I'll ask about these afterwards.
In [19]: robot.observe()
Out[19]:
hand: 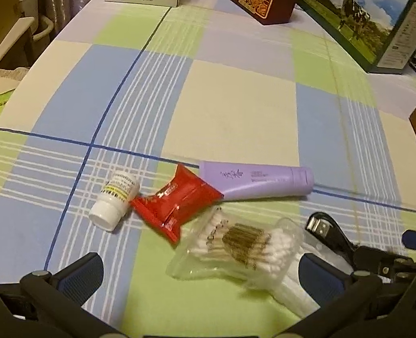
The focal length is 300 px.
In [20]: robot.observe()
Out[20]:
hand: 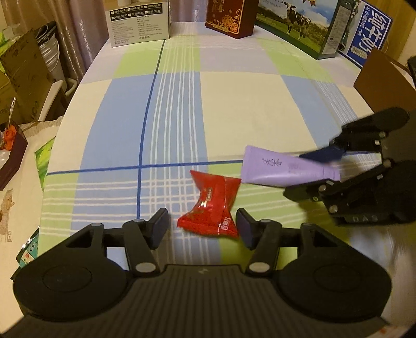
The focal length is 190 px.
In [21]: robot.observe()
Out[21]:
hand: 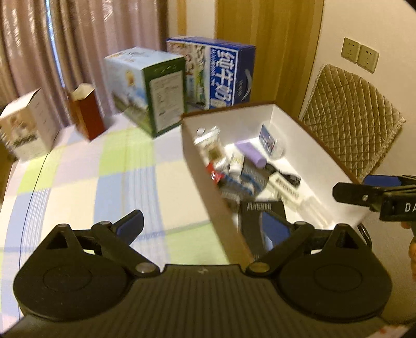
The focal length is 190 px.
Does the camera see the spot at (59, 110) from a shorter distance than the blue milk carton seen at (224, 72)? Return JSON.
{"answer": false}
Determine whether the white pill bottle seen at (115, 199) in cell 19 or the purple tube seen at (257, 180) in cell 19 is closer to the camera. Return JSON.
{"answer": "white pill bottle"}
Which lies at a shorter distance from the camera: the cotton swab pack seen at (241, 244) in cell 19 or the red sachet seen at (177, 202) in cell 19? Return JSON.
{"answer": "cotton swab pack"}
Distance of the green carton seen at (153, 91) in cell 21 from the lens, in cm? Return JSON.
{"answer_cm": 43}
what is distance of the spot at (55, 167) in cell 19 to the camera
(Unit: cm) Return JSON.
{"answer_cm": 26}
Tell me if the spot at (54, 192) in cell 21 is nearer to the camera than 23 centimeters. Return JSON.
{"answer": false}
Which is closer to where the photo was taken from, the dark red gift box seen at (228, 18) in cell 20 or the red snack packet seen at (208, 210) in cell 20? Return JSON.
{"answer": "red snack packet"}
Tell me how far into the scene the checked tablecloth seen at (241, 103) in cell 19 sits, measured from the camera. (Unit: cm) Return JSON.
{"answer_cm": 35}
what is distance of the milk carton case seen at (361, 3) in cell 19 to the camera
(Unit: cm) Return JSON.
{"answer_cm": 42}
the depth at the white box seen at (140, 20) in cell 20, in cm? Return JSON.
{"answer_cm": 30}
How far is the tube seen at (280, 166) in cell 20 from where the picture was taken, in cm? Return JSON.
{"answer_cm": 19}
